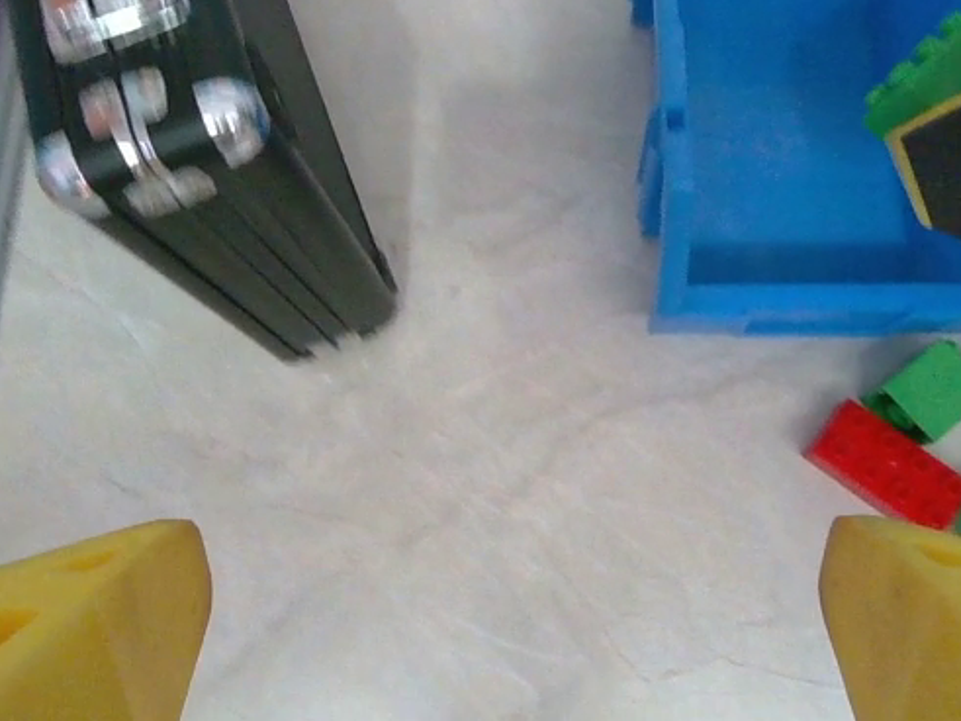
**To tap the green brick at 936,392 on the edge nearest to the gripper, which edge should the gripper aim for, left or right as seen by the camera?**
left

**From the camera's own point of view, is the green brick at 936,392 toward its left or right?**
right

